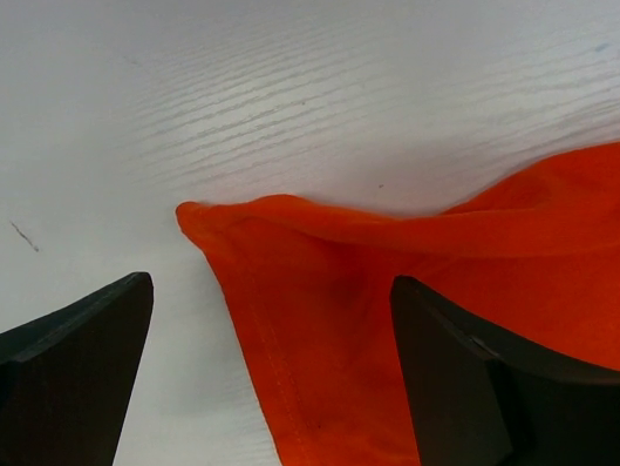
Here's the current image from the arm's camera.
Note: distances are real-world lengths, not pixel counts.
Pixel column 513, row 115 and pixel column 300, row 454 sit about 156 mm from each other.
Measured in 3D, the distance from pixel column 496, row 358 to pixel column 147, row 264 is 143 mm.
The distance from the camera to pixel column 300, row 454 comes out to 191 mm.
Measured from the camera, pixel column 178, row 42 is 168 mm away.
Taking depth into account, pixel column 178, row 42 and pixel column 471, row 413 are 154 mm apart.
The range from the camera to pixel column 496, row 358 is 81 mm.
